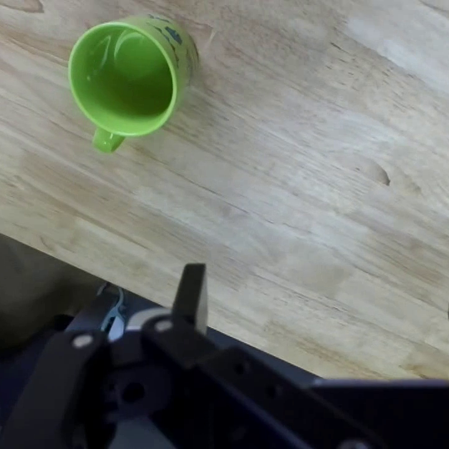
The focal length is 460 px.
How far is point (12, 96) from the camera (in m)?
0.465
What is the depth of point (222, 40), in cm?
42.0
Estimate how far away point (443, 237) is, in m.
0.501
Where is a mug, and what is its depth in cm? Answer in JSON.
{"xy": [134, 58], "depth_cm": 42.7}
